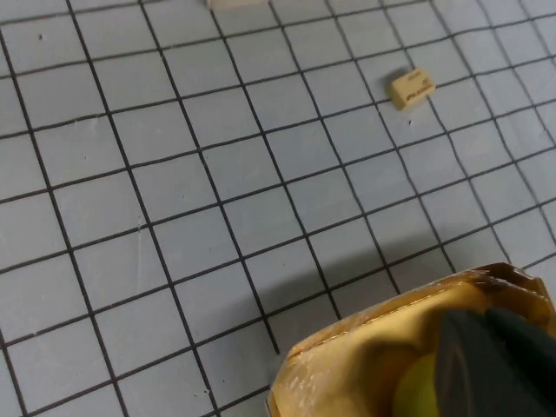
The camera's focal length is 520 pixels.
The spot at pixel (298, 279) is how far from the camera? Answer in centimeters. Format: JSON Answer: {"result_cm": 36}
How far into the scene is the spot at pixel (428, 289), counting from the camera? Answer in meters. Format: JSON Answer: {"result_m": 0.33}
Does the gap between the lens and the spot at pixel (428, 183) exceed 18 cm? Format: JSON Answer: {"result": true}
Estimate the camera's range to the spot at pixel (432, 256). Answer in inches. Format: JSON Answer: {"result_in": 16}
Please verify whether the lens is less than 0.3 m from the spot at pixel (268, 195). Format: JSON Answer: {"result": false}
